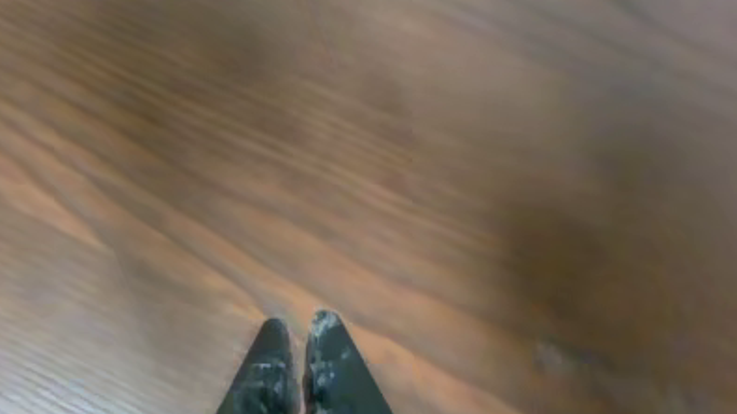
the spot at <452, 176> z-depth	0.318 metres.
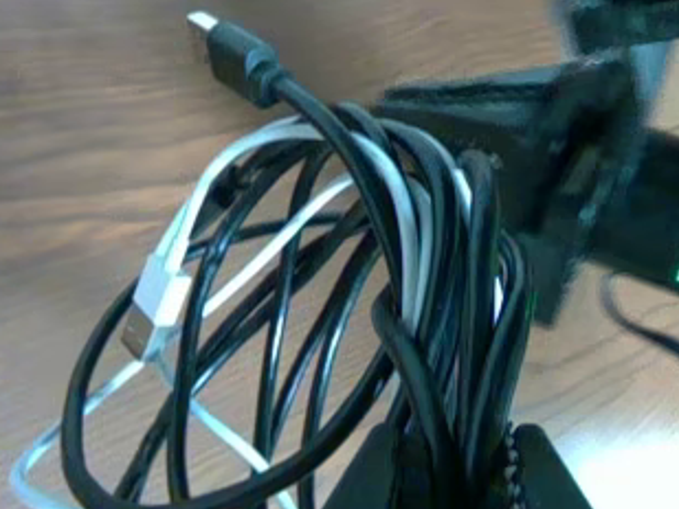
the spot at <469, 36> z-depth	0.672 metres.
